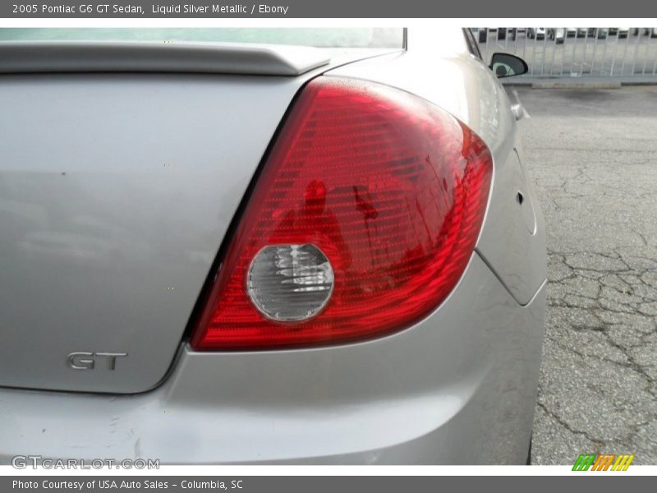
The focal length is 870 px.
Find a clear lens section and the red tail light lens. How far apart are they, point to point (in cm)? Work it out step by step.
Clear lens section: pixel (290, 282), depth ≈ 100.1 cm
Red tail light lens: pixel (351, 220), depth ≈ 99.6 cm
Offset in the image plane ≈ 9.9 cm
Depth offset = 100.1 − 99.6 = 0.5 cm
Straight-line distance = √(offset in the image plane² + depth offset²) = √(9.9² + 0.5²) = 9.9 cm
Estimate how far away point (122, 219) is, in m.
0.98
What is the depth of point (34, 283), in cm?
101.3
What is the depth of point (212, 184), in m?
0.98
